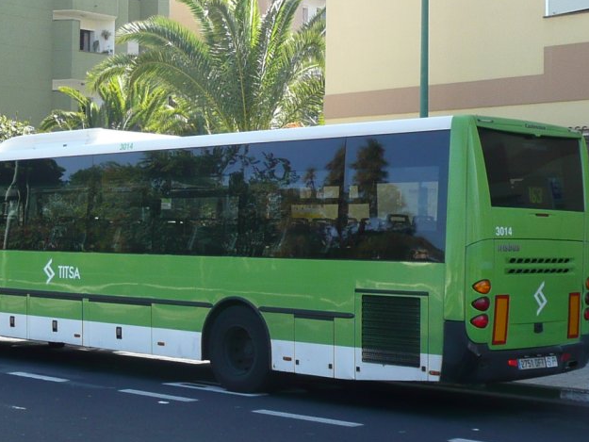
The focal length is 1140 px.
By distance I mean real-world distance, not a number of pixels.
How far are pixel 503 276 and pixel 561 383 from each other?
9.31 ft

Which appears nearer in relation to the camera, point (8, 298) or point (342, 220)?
point (342, 220)

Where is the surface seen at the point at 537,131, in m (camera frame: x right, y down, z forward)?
(2.52, -0.93, 12.02)

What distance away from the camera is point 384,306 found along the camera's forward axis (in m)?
11.7

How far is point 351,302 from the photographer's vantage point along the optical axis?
11960 millimetres

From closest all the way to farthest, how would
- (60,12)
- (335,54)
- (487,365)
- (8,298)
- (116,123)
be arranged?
1. (487,365)
2. (8,298)
3. (335,54)
4. (116,123)
5. (60,12)

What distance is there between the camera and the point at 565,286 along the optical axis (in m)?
12.1

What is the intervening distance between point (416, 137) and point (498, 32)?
22.5ft

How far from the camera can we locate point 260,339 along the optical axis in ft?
42.5

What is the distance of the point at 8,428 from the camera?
10.2 m

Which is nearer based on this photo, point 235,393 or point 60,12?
point 235,393

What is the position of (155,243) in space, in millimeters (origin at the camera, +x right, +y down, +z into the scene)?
(-1721, 281, 14131)

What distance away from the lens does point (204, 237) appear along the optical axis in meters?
13.5

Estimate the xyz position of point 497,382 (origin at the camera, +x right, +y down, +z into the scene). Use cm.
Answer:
(212, 169, 1206)

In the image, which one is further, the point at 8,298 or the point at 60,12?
the point at 60,12

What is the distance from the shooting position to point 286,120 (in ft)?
85.0

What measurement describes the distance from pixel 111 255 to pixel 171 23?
11568 mm

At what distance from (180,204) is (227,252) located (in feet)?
3.27

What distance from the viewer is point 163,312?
1396 centimetres

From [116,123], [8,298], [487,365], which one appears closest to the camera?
[487,365]

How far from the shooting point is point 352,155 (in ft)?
39.5

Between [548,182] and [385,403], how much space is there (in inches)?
117

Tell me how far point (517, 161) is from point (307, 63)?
14121mm
